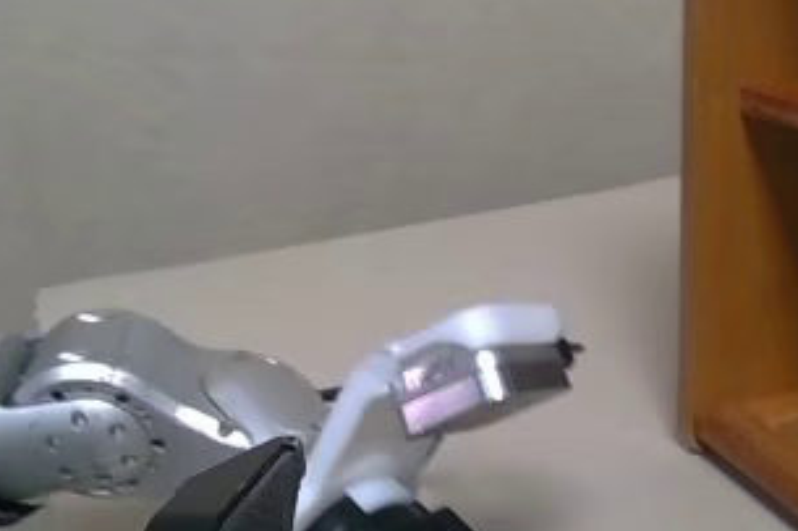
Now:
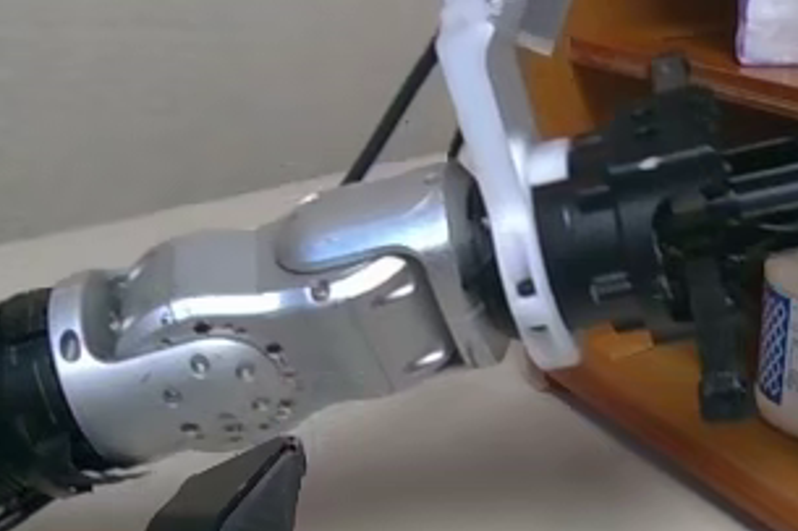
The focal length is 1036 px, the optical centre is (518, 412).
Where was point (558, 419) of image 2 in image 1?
[703, 481]
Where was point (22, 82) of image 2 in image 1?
[207, 115]
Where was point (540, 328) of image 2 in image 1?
moved
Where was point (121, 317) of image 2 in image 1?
moved
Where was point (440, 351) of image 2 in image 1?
moved
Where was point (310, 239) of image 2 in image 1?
moved
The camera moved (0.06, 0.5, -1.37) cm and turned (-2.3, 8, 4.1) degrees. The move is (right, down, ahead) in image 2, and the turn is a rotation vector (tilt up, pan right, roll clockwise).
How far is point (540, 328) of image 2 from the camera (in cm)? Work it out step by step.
In image 1: it moved, so can't triangulate
Depth ≈ 26.7 cm
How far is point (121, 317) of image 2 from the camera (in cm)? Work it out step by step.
In image 1: it moved, so can't triangulate
Depth ≈ 28.2 cm
